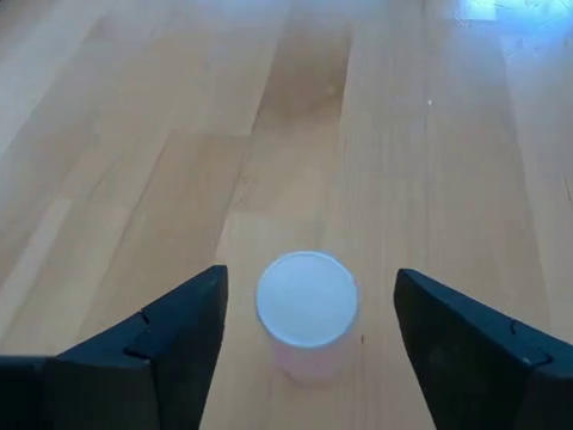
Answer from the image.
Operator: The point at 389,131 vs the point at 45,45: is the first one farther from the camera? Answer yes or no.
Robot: no
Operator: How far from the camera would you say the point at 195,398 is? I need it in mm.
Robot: 76 mm
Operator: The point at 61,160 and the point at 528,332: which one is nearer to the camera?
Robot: the point at 528,332
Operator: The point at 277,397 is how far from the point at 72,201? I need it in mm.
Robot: 142 mm
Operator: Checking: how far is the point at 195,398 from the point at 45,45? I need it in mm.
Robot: 299 mm
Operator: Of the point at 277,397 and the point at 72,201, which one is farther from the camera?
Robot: the point at 72,201
